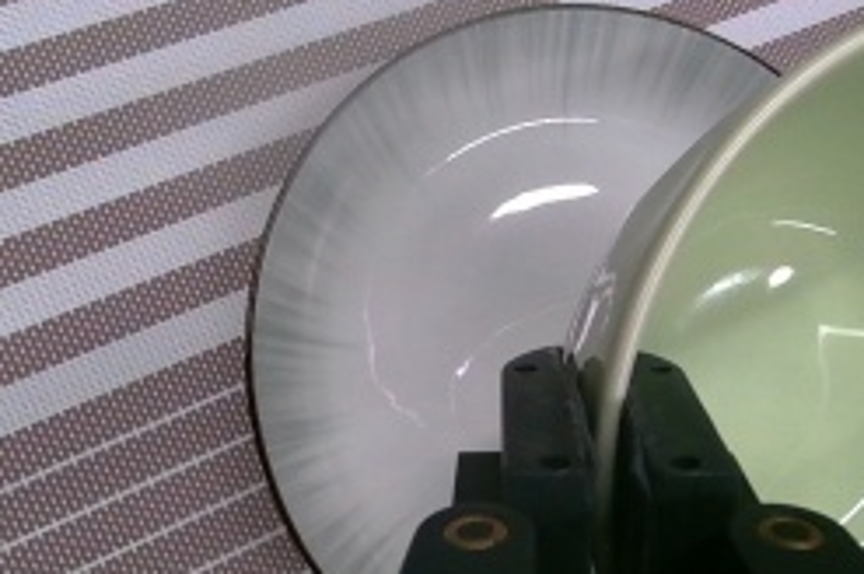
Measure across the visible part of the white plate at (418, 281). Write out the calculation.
True size ≈ 14.5 cm
Edge pixels: (269, 477), (616, 11)
Apparent size = √((616 − 269)² + (477 − 11)²) = 581 px
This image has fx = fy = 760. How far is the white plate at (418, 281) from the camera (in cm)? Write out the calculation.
Distance from the camera = focal length × true size / apparent size = 760 × 14.5 / 581 = 19.0 cm
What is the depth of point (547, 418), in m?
0.090
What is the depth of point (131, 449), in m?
0.191
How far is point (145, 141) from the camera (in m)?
0.199
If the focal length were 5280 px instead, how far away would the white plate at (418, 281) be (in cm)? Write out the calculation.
Distance from the camera = focal length × true size / apparent size = 5280 × 14.5 / 581 = 131.8 cm
